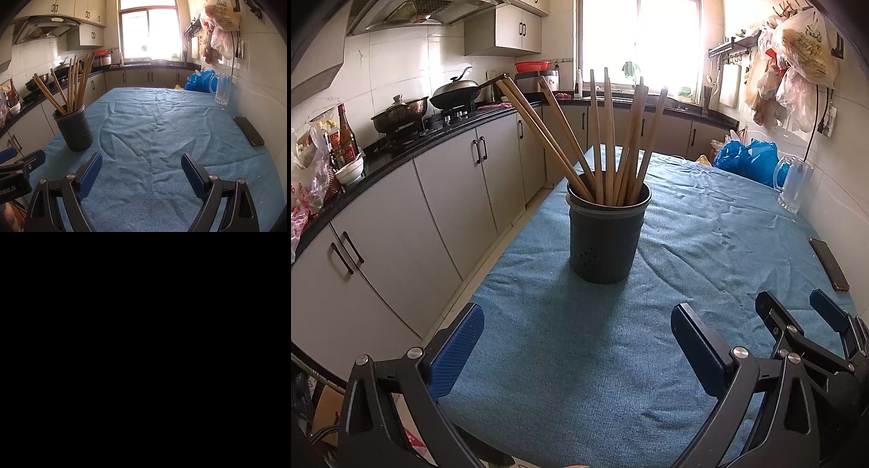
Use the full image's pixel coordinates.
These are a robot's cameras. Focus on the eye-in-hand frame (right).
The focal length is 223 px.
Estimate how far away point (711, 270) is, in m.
0.263
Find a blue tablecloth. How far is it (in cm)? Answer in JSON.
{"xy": [580, 342], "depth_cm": 19.0}
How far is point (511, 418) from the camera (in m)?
0.130
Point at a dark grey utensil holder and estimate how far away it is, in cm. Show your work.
Pixel: (605, 238)
Edges: (569, 233), (639, 234)
Size in pixels = √((639 - 569)² + (234 - 233)²) = 70 px
Real size ≈ 7.0 cm
Depth = focal length × real size / size in pixels = 223 × 7.0 / 70 = 22.3 cm
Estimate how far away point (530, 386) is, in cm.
15.5
